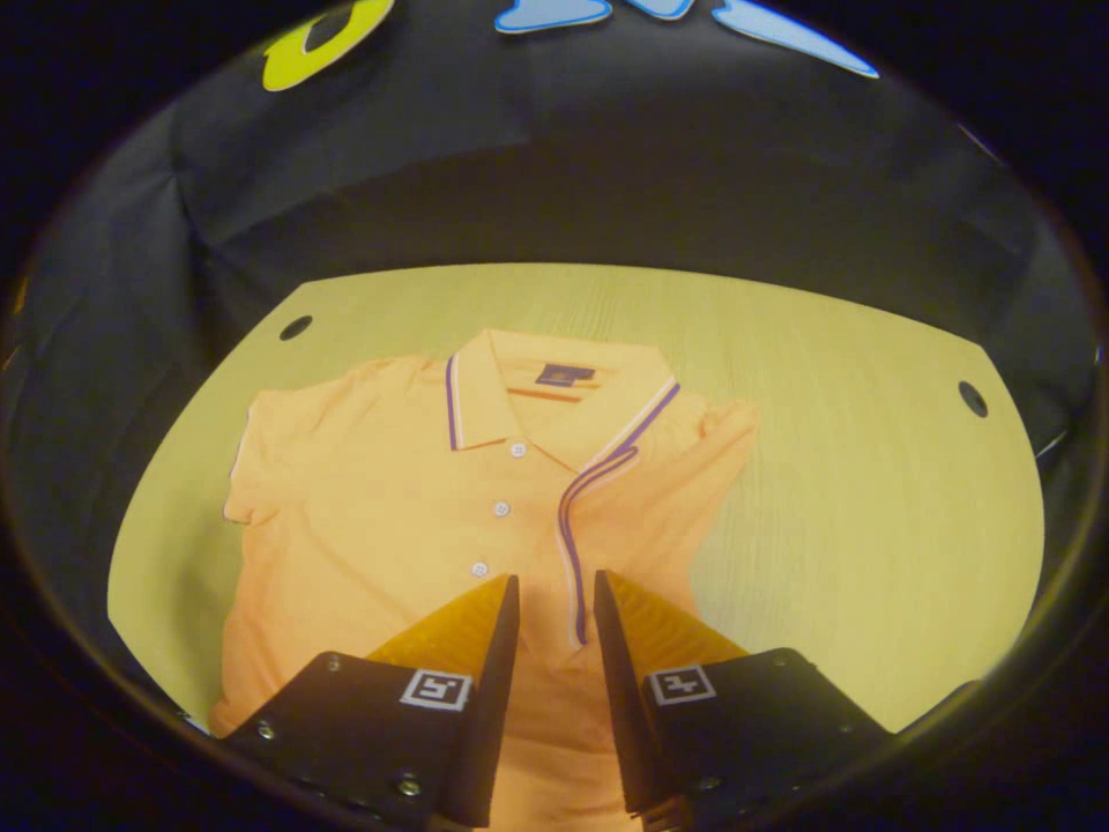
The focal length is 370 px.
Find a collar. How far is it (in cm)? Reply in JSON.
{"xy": [604, 423], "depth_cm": 25.2}
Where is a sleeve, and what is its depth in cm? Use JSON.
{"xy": [302, 420], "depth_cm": 27.2}
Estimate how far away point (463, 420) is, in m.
0.26
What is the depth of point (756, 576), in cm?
17.0
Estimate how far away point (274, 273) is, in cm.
48.2
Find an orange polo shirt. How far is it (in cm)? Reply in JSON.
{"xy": [528, 460], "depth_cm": 23.7}
